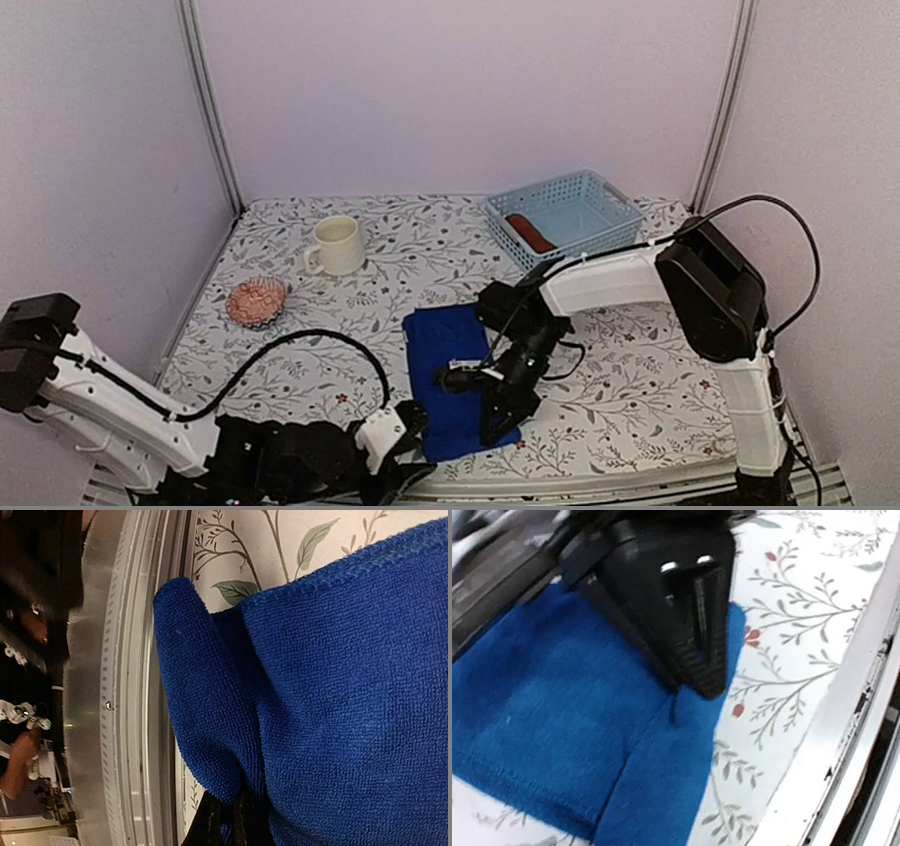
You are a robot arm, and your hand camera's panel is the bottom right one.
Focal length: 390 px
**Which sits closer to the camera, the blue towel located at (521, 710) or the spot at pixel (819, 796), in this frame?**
spot at pixel (819, 796)

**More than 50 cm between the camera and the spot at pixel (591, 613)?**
No

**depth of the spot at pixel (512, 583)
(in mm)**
125

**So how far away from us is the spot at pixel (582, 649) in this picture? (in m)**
0.215

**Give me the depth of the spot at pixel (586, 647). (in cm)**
21.6

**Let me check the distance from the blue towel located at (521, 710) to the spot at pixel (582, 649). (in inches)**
1.9

